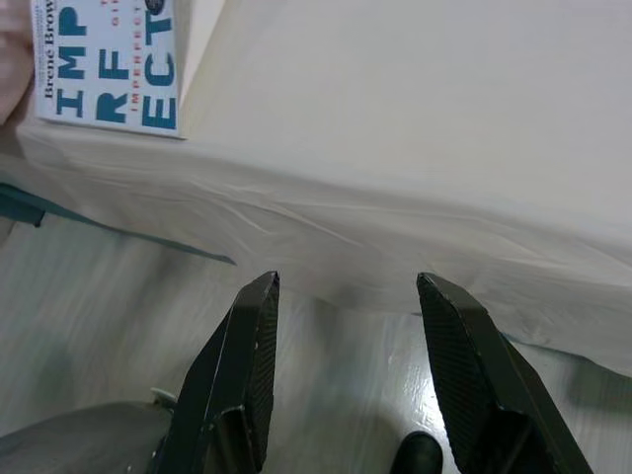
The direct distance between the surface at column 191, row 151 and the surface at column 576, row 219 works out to 282 millimeters.
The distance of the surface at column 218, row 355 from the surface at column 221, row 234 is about 374 millimeters.
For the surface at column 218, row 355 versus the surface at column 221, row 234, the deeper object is the surface at column 221, row 234.
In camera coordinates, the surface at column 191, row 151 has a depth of 341 millimeters.
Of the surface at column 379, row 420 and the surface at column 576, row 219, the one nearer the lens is the surface at column 576, row 219.
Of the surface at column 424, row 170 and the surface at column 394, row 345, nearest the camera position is the surface at column 424, row 170.
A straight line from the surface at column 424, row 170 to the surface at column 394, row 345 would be 462 millimeters long.
